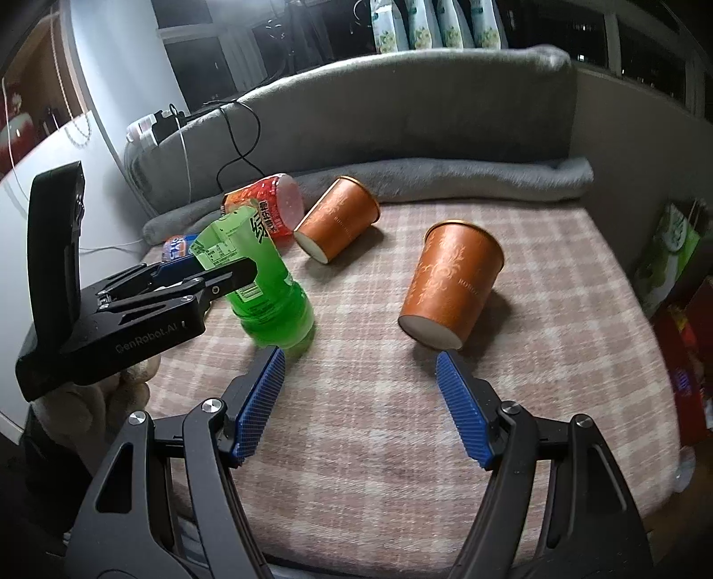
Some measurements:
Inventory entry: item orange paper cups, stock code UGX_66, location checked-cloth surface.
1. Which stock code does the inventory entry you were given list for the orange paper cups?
The stock code listed for the orange paper cups is UGX_66.
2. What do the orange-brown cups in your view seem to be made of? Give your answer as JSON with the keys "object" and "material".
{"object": "orange-brown cups", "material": "paper"}
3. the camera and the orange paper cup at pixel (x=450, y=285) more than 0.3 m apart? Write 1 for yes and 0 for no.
0
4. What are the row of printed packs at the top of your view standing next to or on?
They are at the top of the grey padded back, in front of the dark windows.
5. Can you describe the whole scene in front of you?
A surface covered in pale checked cloth holds two orange-brown cups, a green bottle and a red container, with a grey padded back behind them. A black gripper reaches in from the left beside the bottle, and two more black jaws with blue ribbed pads show at the bottom. Dark windows and a row of upright printed packs are visible at the back.
